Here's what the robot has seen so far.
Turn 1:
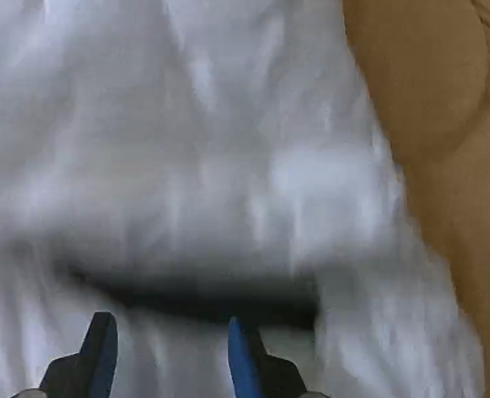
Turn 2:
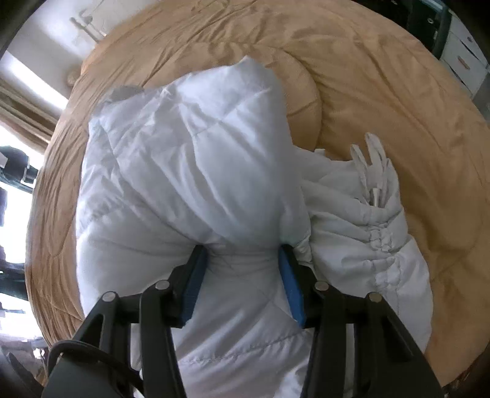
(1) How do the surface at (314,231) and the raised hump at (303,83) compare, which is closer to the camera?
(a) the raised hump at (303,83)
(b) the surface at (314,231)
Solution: b
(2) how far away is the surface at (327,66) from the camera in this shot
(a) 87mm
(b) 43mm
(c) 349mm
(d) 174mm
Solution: d
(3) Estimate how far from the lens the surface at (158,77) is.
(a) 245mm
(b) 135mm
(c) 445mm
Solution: a
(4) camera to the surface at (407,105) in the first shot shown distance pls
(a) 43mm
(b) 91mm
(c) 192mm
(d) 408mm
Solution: c
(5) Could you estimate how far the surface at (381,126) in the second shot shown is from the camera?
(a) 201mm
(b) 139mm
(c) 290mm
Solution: b
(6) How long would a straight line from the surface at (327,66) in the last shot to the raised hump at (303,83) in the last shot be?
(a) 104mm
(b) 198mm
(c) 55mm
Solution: c
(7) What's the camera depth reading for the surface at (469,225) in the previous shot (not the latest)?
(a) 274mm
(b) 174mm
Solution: b
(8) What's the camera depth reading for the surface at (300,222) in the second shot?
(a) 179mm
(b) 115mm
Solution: b
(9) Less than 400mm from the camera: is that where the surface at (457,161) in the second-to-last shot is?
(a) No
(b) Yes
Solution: b
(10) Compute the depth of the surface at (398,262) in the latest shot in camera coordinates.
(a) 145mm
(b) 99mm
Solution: b
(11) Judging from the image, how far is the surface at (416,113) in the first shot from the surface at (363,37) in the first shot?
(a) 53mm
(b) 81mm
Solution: a
